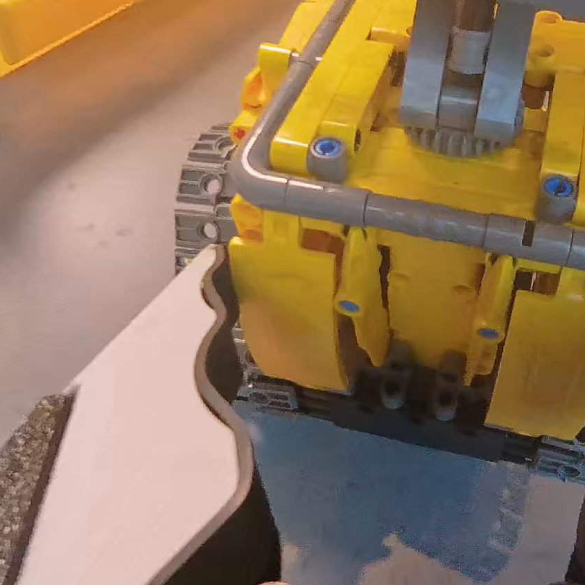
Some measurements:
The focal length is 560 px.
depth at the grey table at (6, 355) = 21.4 centimeters.
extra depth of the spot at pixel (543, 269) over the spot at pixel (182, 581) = 3.8 centimeters.
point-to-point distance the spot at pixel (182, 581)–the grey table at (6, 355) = 16.6 centimeters.
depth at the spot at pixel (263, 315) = 14.4 centimeters.
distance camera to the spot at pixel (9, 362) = 21.3 centimeters.
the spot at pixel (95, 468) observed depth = 8.3 centimeters.
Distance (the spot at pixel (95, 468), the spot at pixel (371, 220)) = 6.0 centimeters.
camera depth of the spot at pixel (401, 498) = 21.2 centimeters.
